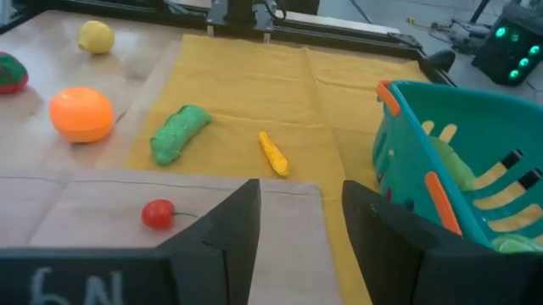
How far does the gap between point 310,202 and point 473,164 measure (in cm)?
20.2

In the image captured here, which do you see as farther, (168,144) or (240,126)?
(240,126)

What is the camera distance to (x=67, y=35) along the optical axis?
0.432 m

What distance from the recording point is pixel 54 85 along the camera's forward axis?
336 mm

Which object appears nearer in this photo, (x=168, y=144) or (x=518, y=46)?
(x=168, y=144)

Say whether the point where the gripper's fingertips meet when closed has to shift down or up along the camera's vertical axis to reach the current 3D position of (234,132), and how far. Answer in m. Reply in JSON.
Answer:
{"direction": "up", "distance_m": 0.039}

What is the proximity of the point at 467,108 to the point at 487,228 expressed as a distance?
12.4 centimetres

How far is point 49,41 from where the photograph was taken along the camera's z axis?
412 mm

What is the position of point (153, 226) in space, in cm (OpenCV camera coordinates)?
(-9.2, 5.9, 21.5)

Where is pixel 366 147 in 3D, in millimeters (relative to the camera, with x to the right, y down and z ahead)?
(116, -3, 332)

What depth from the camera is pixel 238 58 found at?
1.483 ft

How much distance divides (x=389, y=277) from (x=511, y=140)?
0.301 m

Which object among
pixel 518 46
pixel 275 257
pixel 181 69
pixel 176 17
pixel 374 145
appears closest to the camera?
pixel 275 257

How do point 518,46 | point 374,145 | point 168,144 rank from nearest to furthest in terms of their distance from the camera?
point 168,144 → point 374,145 → point 518,46

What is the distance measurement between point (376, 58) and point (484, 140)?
0.951 feet

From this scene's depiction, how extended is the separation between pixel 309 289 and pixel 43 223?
212 millimetres

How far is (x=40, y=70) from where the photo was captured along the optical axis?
1.165ft

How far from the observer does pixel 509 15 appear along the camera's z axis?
2669 mm

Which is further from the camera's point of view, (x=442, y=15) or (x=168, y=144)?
(x=442, y=15)

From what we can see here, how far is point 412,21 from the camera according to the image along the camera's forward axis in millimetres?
3483

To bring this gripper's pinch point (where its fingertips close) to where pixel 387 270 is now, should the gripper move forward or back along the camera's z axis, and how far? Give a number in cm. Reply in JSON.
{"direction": "back", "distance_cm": 3.6}

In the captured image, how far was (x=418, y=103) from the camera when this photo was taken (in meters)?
0.290

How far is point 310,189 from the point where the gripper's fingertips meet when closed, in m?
0.168

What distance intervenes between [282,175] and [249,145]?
56 millimetres

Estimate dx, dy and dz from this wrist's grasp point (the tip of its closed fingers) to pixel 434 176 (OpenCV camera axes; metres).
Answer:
(0.092, -0.002, 0.062)

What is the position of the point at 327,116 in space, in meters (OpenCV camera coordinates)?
(0.075, -0.045, 0.368)

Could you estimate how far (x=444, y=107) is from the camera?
293mm
